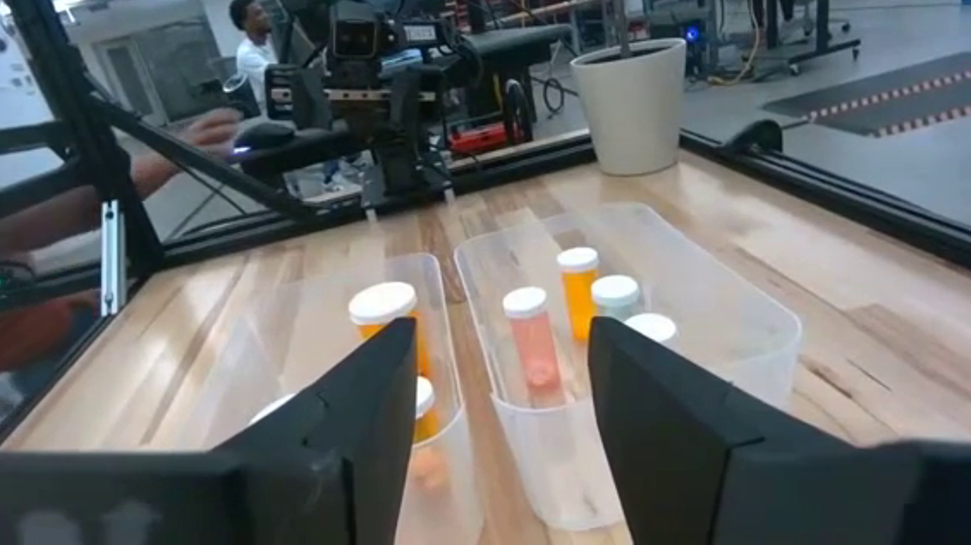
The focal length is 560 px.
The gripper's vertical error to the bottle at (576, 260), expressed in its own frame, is 0.088 m down.
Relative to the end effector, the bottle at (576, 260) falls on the right.
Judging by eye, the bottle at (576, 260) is 0.371 m from the camera.
